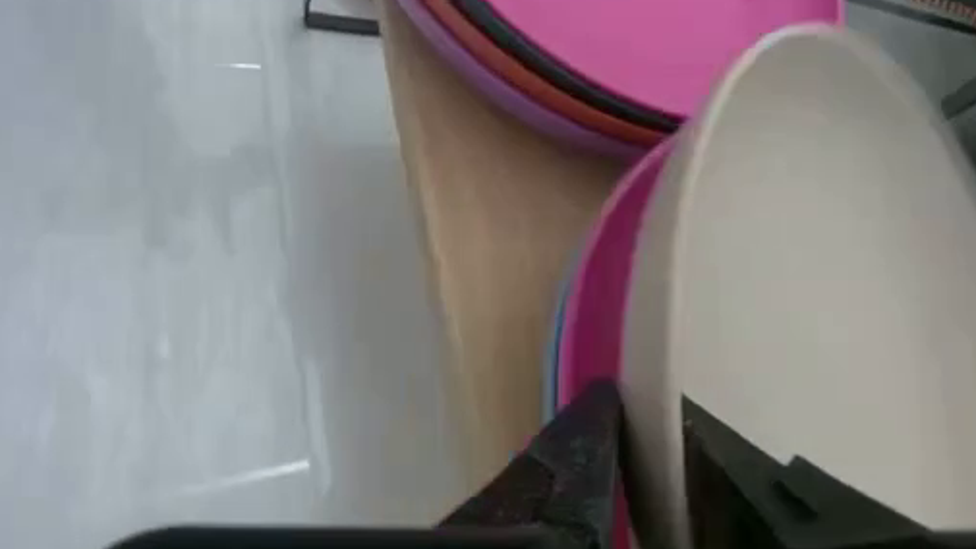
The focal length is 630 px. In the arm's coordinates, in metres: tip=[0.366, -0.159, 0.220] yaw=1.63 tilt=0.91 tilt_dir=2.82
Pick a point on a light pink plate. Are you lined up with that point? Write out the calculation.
Light pink plate: at (644, 10)
Spot straight below the gripper: (481, 473)
Error right in the picture ≈ 0.032 m
Error up in the picture ≈ 0.149 m
Picture right, in the arm's axes = (cos(yaw), sin(yaw)) = (cos(1.63), sin(1.63)) = (-0.059, 0.998)
Picture up, in the arm's axes = (-sin(yaw), cos(yaw)) = (-0.998, -0.059)
Move = error right × picture right + error up × picture up = 0.032 × (-0.059, 0.998) + 0.149 × (-0.998, -0.059) = (-0.151, 0.023) m
New position = tip + move = (0.366, -0.159) + (-0.151, 0.023) = (0.215, -0.136) m
Length of the move = √((-0.151)² + 0.023²) = 0.153 m
Lined up (within 0.02 m)? 0.153 ≥ 0.02, so no
